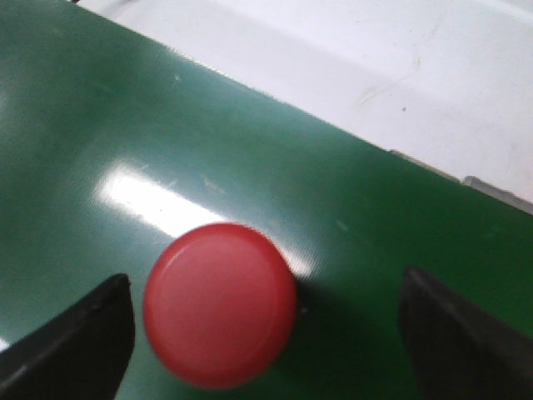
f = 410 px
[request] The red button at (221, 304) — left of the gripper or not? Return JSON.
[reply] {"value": true}
